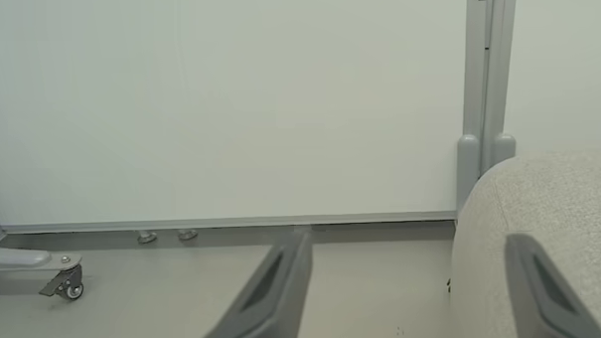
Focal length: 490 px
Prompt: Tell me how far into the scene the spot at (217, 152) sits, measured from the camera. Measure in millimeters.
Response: 953 mm

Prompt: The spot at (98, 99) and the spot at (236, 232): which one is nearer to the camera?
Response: The spot at (98, 99)

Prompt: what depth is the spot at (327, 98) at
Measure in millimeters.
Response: 873 mm

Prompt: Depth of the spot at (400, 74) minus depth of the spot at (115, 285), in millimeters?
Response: -159 mm

